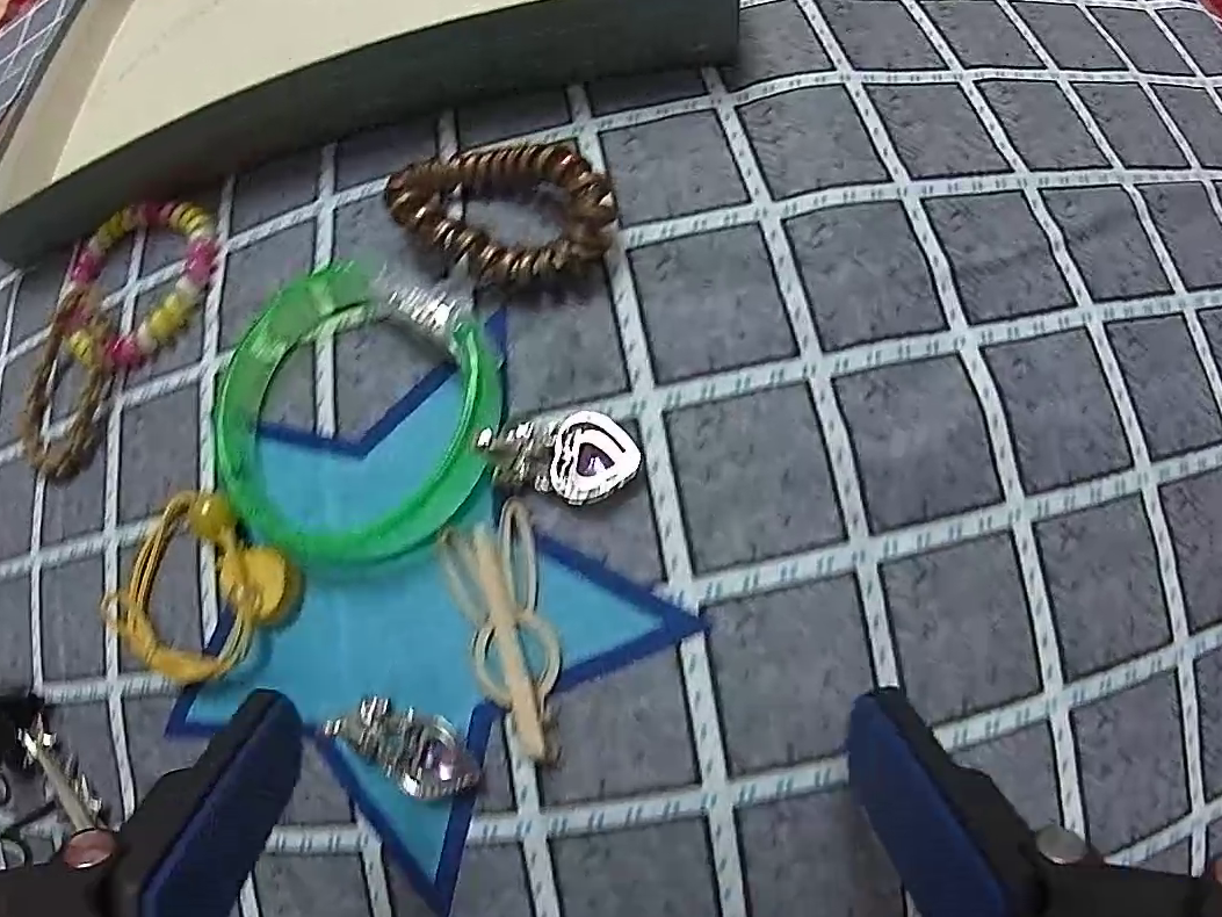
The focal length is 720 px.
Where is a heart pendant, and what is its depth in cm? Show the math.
Pixel: (592, 460)
Endpoints: (496, 474), (638, 447)
Size in the image = sqrt((638 - 496)**2 + (474 - 447)**2) = 145 px
Real size ~ 3.2 cm
Distance = focal length * real size / size in the image = 720 * 3.2 / 145 = 15.9 cm
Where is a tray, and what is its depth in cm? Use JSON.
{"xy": [383, 82], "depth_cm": 17.3}
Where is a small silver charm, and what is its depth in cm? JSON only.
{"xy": [406, 750], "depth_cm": 14.5}
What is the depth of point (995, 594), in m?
0.13
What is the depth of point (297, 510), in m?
0.17
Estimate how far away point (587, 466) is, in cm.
15.2
